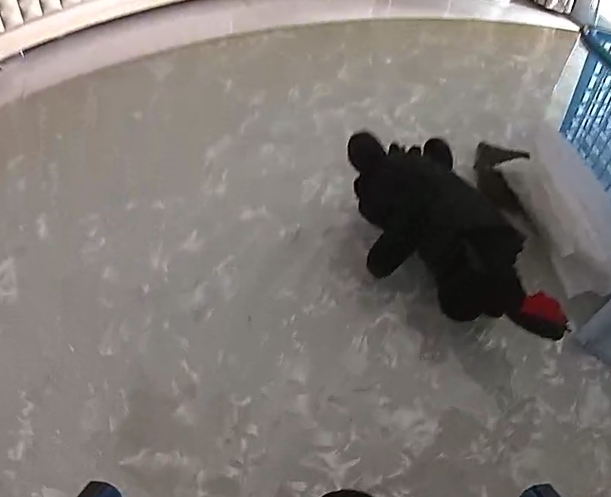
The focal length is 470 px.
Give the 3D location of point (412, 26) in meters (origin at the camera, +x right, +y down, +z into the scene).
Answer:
(0.122, -0.271, 0.500)

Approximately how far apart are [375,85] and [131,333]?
0.995 feet

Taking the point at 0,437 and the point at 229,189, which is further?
the point at 229,189

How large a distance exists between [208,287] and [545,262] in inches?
9.05

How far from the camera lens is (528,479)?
0.686 ft

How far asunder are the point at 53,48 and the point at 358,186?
1443 millimetres

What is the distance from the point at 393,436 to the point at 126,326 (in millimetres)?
162

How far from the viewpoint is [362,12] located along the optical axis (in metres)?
1.426

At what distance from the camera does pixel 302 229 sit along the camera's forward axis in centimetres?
29.9

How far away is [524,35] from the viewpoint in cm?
53.5

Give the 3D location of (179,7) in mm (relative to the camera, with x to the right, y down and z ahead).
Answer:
(-418, -843, 1387)

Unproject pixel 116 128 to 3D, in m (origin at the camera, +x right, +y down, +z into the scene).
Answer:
(-0.156, -0.107, 0.358)

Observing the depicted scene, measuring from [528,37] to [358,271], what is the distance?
1.582ft

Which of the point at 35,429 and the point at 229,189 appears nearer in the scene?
the point at 35,429

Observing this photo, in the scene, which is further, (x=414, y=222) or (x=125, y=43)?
(x=125, y=43)

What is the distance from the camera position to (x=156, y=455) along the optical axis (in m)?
0.209

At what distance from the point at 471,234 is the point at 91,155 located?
28.4cm

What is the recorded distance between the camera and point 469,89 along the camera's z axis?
42.4 centimetres

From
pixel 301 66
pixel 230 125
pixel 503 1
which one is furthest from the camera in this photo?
pixel 503 1

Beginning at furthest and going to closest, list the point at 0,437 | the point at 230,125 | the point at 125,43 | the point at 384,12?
the point at 384,12
the point at 125,43
the point at 230,125
the point at 0,437

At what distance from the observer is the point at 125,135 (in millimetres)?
352

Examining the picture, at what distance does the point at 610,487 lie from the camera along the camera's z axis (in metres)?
0.205

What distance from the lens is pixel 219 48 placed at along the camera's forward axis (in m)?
0.438
